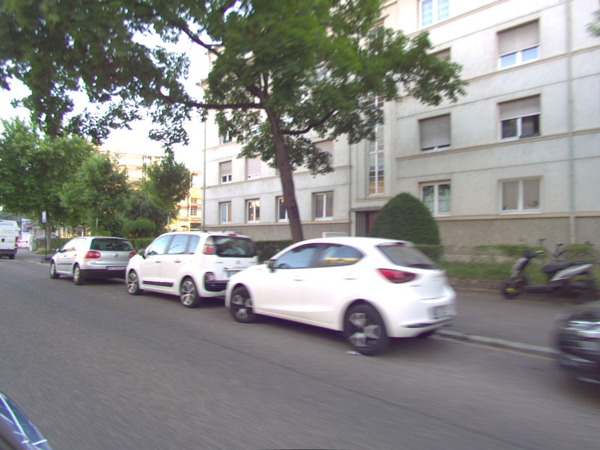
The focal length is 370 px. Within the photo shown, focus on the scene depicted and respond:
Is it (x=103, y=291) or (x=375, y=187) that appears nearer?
(x=103, y=291)

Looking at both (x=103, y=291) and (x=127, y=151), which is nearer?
(x=103, y=291)

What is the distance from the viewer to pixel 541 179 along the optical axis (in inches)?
583

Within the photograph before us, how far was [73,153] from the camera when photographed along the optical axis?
30882 millimetres

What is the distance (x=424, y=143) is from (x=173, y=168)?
1243cm

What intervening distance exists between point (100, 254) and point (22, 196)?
82.4 feet

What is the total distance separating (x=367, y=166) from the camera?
2046 cm

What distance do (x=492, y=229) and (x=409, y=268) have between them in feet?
43.0

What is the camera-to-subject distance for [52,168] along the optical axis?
30049 mm

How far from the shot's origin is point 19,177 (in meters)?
29.7

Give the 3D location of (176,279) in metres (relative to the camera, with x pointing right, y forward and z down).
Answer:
(-2.67, 8.11, 1.14)

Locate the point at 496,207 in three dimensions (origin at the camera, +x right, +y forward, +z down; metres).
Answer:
(8.33, 15.71, -0.72)

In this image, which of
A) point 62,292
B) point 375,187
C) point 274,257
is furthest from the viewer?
point 375,187

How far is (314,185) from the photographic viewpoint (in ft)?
73.6

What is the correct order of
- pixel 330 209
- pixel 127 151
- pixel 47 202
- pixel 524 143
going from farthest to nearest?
pixel 127 151 > pixel 47 202 > pixel 330 209 > pixel 524 143

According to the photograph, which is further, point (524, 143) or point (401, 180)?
point (401, 180)

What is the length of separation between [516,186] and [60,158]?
3207 centimetres

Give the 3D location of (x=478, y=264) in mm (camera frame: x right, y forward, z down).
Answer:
(4656, 9666, 1013)

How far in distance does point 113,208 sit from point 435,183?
63.1 ft

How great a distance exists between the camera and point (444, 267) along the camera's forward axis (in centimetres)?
517

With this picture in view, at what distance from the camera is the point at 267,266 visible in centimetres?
574

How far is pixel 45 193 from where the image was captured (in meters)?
30.1

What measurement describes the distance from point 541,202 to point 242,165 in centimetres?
1884
